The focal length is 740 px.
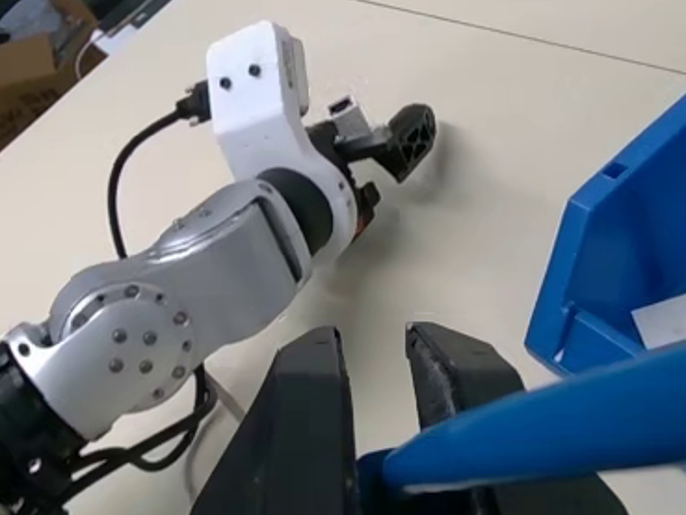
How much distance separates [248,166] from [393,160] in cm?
8.5

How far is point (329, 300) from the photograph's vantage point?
0.39 m

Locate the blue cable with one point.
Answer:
(681, 396)

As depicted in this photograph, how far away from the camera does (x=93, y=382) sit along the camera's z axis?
0.26m

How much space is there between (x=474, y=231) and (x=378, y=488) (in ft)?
1.01

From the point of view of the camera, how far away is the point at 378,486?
0.08m

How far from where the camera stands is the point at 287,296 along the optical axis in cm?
30.3

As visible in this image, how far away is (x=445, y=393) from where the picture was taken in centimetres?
7.8

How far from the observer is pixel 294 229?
0.997ft

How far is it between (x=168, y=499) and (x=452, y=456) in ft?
1.04

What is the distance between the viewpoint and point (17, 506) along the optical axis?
0.27 m

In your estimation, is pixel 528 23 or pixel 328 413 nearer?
pixel 328 413

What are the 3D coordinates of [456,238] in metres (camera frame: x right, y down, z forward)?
(0.058, -0.009, 0.380)

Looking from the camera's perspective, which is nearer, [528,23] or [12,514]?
[12,514]

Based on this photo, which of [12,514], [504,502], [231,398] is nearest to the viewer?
[504,502]

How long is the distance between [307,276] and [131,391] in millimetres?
88

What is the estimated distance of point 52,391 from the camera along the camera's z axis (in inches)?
10.17

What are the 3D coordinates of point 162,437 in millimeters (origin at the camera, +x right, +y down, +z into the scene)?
(-89, 89, 355)
